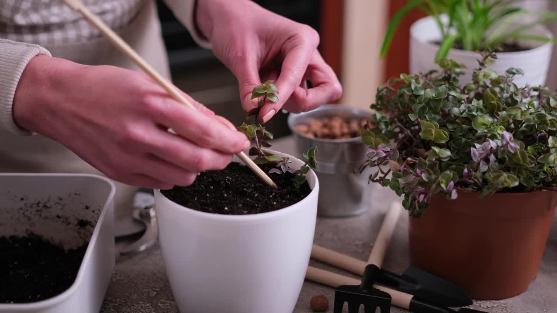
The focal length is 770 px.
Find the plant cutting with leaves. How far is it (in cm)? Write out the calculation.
Location: (266, 136)
Edge pixels: (252, 90), (296, 187)
Apparent size = √((296 − 252)² + (187 − 90)²) = 107 px
True size ≈ 8.5 cm
Distance from the camera = focal length × true size / apparent size = 770 × 8.5 / 107 = 61.2 cm
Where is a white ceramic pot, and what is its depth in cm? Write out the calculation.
Location: (237, 255)
Edge pixels: (165, 264), (310, 246)
Apparent size = √((310 − 165)² + (264 − 246)²) = 146 px
True size ≈ 10.8 cm
Distance from the camera = focal length × true size / apparent size = 770 × 10.8 / 146 = 57.0 cm
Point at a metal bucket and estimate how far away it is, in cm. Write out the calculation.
Location: (337, 164)
Edge pixels: (320, 107), (351, 215)
Apparent size = √((351 − 320)² + (215 − 107)²) = 112 px
True size ≈ 11.1 cm
Distance from the camera = focal length × true size / apparent size = 770 × 11.1 / 112 = 76.3 cm
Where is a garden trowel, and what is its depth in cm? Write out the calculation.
Location: (403, 281)
Edge pixels: (311, 251), (471, 301)
Apparent size = √((471 − 311)² + (301 − 251)²) = 168 px
True size ≈ 13.8 cm
Distance from the camera = focal length × true size / apparent size = 770 × 13.8 / 168 = 63.2 cm
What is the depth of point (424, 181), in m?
0.594
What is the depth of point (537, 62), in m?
0.864
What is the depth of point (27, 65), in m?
0.575
